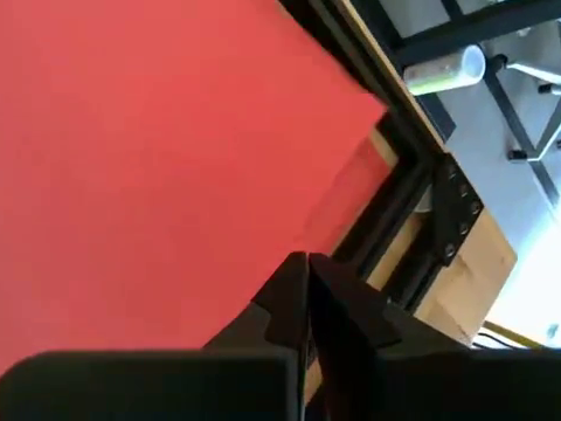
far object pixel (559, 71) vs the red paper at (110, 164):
pixel (559, 71)
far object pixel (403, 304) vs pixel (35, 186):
pixel (403, 304)
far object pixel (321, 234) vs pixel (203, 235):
pixel (321, 234)
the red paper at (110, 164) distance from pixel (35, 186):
0.034 m
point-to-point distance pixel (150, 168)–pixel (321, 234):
0.115 m
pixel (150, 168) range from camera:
0.194 m
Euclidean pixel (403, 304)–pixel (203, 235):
0.142 m
